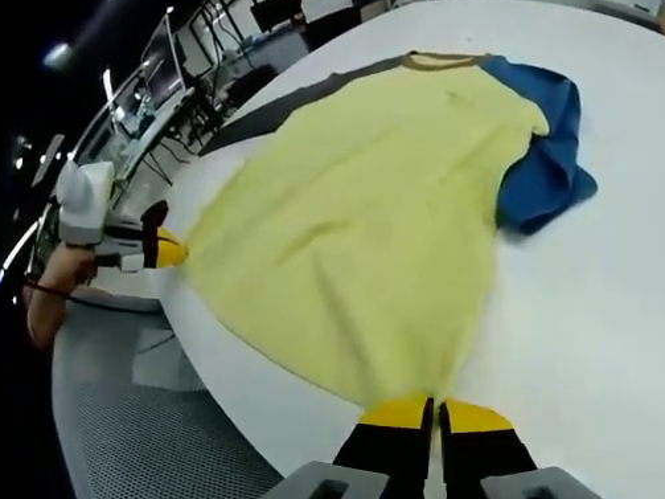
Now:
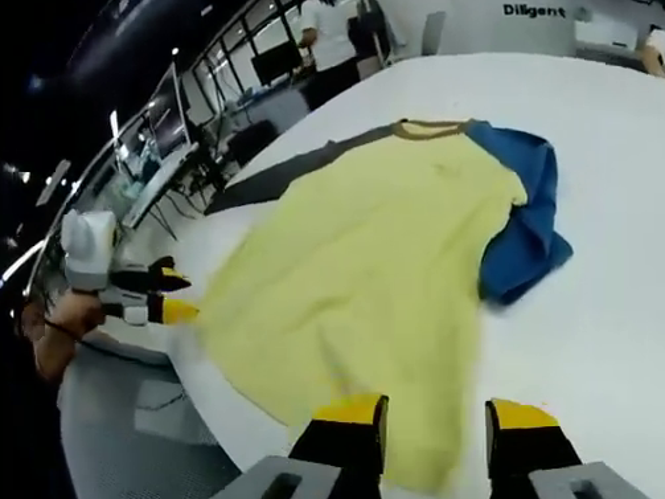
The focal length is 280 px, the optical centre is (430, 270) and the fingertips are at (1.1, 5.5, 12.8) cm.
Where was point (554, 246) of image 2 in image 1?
[577, 180]
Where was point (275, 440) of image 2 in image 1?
[268, 381]
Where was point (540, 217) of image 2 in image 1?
[562, 150]
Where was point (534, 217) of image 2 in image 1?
[556, 149]
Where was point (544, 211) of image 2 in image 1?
[566, 144]
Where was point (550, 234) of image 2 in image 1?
[573, 168]
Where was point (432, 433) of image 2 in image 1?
[435, 373]
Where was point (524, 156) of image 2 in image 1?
[544, 89]
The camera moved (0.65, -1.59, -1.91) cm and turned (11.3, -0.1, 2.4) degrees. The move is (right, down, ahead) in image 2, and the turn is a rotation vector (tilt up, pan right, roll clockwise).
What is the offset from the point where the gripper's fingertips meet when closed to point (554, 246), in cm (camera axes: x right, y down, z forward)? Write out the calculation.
Same point in image 1: (577, 180)
Lens distortion: too large to triangulate
Estimated depth ≈ 20.9 cm
Right of the camera ≈ 10.0 cm
Down from the camera ≈ -1.9 cm
From the fingertips = (right, down, depth) - fingertips = (10.0, -1.9, 20.9) - (1.1, 5.5, 12.8) = (8.9, -7.4, 8.1) cm
Between the fingers? no
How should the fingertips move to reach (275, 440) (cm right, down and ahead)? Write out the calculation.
Same point in image 1: (268, 381)
Lens distortion: too large to triangulate
Estimated depth ≈ 16.3 cm
Right of the camera ≈ -12.1 cm
Down from the camera ≈ 13.2 cm
From the fingertips = (right, down, depth) - fingertips = (-12.1, 13.2, 16.3) - (1.1, 5.5, 12.8) = (-13.2, 7.7, 3.5) cm
Between the fingers? no
